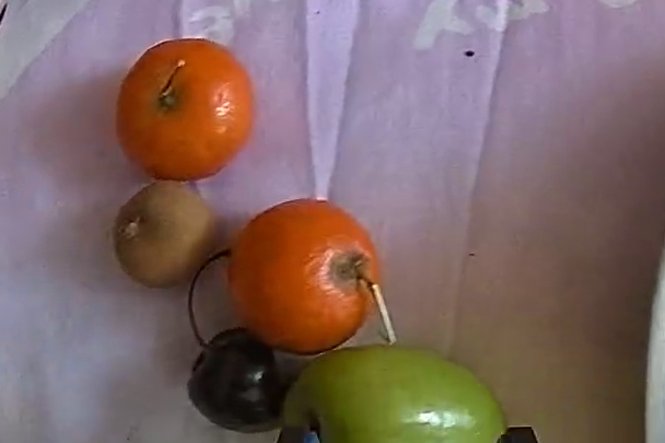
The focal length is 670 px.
If the robot exchanged the positions of the small brown fruit at (163, 233) and the green fruit at (400, 422), would the small brown fruit at (163, 233) appear on the left or right of the green fruit at (400, 422)? right
If the arm is centered on the small brown fruit at (163, 233) and needs to be centered on the green fruit at (400, 422), does it move left or right in the camera view? right
If pixel rows were numbered from the bottom of the photo upward, which of the small brown fruit at (163, 233) or the green fruit at (400, 422) would sit on a higher-numbered row? the small brown fruit
Working up from the photo's lower edge, would the green fruit at (400, 422) be met later than the small brown fruit at (163, 233)? no
